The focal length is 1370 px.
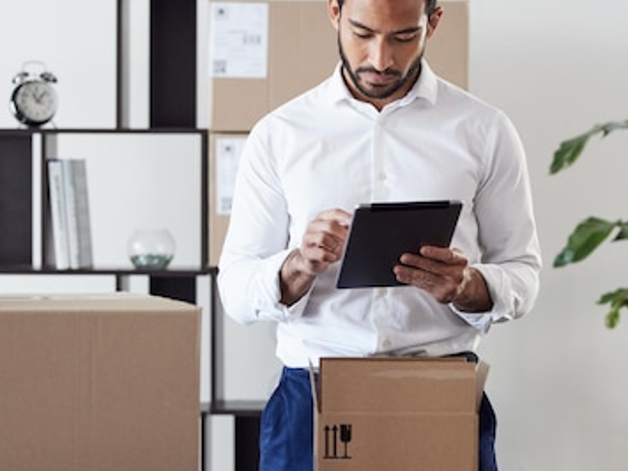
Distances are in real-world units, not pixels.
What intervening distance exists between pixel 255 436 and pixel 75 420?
7.01ft

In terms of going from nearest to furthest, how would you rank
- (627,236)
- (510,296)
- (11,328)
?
(11,328) → (510,296) → (627,236)

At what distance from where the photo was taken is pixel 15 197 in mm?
3766

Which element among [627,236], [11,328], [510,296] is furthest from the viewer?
[627,236]

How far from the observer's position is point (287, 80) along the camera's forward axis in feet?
11.8

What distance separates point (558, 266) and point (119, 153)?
133 centimetres

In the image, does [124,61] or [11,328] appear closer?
[11,328]

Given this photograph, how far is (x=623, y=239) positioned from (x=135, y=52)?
1498 mm

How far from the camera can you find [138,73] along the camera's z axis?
4025 millimetres

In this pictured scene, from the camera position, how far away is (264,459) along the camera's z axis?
2.18 meters

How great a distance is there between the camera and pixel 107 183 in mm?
4024

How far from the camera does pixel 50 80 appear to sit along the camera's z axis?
372 centimetres

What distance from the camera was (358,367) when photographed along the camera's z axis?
1.73 meters

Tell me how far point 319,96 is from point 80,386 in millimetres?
824

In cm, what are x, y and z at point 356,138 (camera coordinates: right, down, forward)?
(7, -16, 225)

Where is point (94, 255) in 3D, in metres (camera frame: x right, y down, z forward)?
(-0.65, 0.06, 4.05)

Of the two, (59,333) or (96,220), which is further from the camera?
(96,220)

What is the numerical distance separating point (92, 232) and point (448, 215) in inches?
91.0

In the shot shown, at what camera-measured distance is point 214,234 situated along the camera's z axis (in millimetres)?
3636

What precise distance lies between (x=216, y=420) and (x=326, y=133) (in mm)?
1987

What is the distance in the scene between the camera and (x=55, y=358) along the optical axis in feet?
5.40

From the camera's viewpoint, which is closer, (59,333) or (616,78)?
(59,333)

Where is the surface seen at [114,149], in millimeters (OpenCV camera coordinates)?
(-586, -252, 4023)
